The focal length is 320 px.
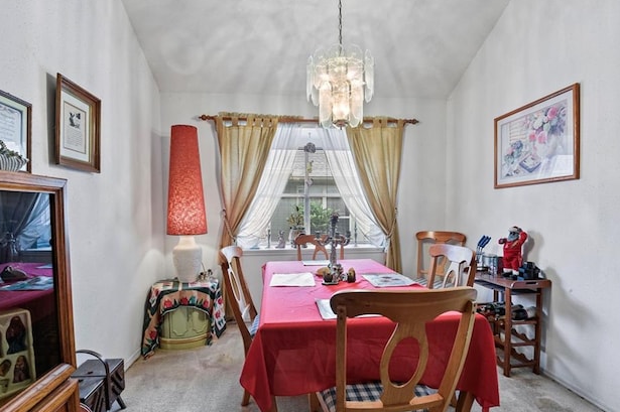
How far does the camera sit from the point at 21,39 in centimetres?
150

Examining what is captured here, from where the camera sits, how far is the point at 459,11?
9.47 feet

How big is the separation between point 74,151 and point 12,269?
1.23 meters

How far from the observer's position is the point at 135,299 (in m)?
2.68

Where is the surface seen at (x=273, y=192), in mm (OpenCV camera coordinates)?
(-405, -146, 3600)

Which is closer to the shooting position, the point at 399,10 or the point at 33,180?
the point at 33,180

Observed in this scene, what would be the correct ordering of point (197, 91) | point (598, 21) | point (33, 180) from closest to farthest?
point (33, 180)
point (598, 21)
point (197, 91)

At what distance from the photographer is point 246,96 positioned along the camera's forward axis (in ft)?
11.6

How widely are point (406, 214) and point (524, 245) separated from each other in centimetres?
130

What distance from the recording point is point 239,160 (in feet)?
11.4

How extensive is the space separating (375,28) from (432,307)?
2.78 metres

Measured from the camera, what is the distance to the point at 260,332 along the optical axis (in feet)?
4.29

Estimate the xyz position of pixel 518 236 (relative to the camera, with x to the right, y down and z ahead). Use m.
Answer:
(1.65, 0.24, 2.59)

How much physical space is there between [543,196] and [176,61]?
133 inches

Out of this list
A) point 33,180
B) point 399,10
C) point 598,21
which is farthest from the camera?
point 399,10

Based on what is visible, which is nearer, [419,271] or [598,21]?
[598,21]

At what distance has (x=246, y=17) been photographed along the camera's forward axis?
2.83 metres

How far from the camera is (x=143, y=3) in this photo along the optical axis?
102 inches

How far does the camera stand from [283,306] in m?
1.57

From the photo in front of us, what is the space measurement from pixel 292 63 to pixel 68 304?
115 inches

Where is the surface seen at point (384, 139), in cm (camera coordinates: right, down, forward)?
(83, -74, 364)

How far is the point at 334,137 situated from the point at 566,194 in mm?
2155

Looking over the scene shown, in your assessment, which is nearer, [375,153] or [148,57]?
[148,57]
